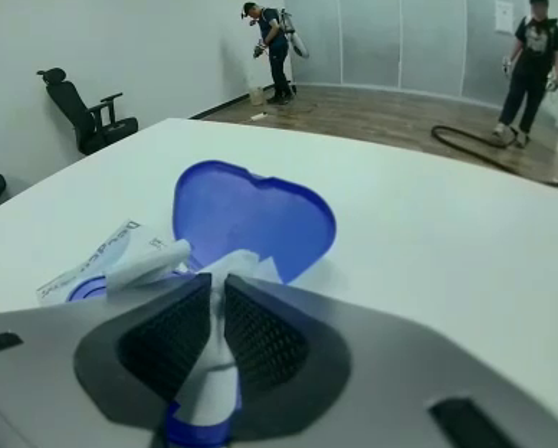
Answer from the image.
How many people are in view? There are two people in view.
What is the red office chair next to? The chair is black, not red.
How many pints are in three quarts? Six pints
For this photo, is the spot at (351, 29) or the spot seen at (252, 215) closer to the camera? The spot seen at (252, 215)
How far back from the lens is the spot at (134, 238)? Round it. 5 inches
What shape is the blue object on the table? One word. Heart
